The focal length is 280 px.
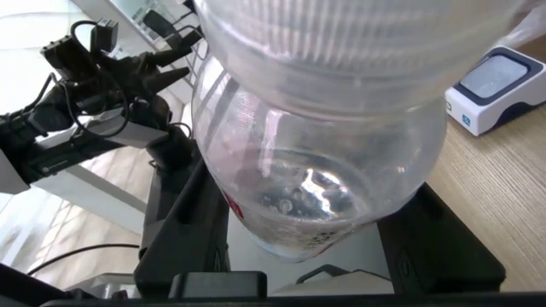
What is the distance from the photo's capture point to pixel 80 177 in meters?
1.768

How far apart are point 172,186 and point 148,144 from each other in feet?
0.318

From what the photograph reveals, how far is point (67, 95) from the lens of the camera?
0.408 meters

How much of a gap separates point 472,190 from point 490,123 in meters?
0.103

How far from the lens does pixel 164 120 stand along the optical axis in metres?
0.507

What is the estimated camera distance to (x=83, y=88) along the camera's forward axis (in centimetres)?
42.7

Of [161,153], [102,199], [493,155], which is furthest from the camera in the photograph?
[102,199]

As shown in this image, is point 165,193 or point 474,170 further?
point 165,193

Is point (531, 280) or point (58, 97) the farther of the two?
point (58, 97)

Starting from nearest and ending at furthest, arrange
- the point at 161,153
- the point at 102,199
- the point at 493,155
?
the point at 493,155
the point at 161,153
the point at 102,199

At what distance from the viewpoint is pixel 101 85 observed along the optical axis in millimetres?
432

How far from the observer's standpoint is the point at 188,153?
572 millimetres

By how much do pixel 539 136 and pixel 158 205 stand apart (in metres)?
0.639

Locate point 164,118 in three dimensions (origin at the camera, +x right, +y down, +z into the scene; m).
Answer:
(-0.195, -0.062, 0.506)

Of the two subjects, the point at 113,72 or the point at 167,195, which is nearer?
the point at 113,72

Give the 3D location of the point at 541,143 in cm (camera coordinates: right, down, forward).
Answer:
(38.7, -1.2, 39.8)

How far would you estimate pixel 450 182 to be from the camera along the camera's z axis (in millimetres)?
433

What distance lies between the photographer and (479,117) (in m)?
0.408

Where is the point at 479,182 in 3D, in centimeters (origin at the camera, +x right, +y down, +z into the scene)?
(30.9, 4.5, 41.1)

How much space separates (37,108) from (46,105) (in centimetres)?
1.5

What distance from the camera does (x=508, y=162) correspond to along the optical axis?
407 millimetres

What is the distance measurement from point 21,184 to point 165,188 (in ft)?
0.772

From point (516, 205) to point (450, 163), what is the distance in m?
0.104
